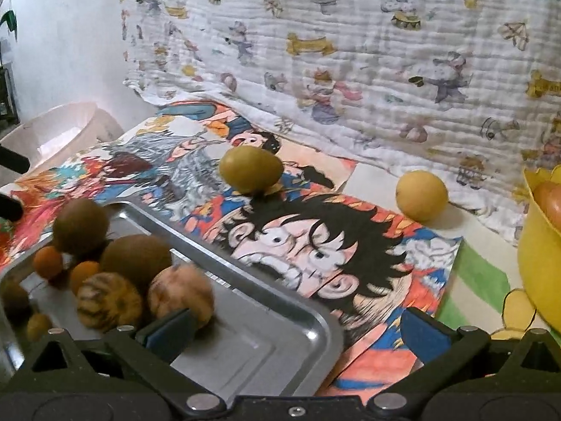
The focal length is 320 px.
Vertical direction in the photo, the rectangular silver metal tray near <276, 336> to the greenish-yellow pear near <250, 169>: up.
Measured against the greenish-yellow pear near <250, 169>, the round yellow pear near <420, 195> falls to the right in the image.
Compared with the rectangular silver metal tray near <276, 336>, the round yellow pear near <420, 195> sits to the right in the photo.
